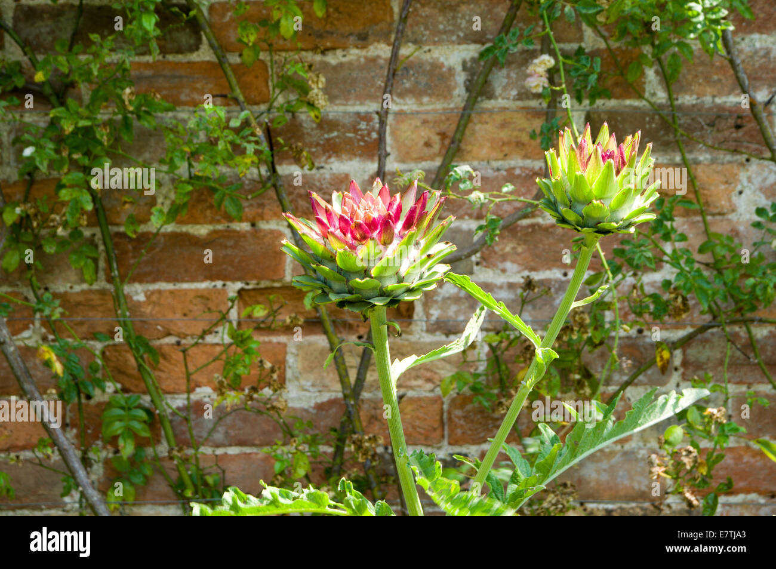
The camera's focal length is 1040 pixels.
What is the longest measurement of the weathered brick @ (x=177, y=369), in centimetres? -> Approx. 22.0 centimetres
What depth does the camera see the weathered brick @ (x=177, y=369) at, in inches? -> Approx. 51.3 inches
